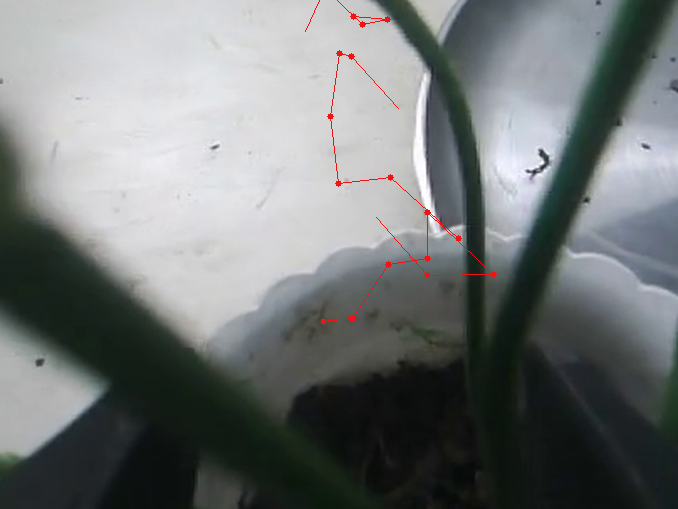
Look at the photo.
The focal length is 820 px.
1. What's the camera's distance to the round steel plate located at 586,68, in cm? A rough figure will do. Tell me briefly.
Estimated at 29 cm.
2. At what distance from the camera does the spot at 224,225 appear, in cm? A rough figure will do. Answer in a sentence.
The depth is 29 cm.
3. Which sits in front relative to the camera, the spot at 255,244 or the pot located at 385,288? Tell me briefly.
Should be the pot located at 385,288.
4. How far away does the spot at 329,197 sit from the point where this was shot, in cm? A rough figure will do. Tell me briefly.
Maybe 29 cm.
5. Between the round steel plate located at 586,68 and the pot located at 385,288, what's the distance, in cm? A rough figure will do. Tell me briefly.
Roughly 16 cm.
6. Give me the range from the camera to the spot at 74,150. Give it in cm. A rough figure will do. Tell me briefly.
32 cm from the camera.
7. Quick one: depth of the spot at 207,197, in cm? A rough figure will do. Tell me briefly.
Close to 30 cm.
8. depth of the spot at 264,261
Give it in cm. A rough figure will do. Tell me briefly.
Looks like 28 cm.
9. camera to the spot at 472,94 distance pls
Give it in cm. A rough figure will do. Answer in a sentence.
I'd say 29 cm.
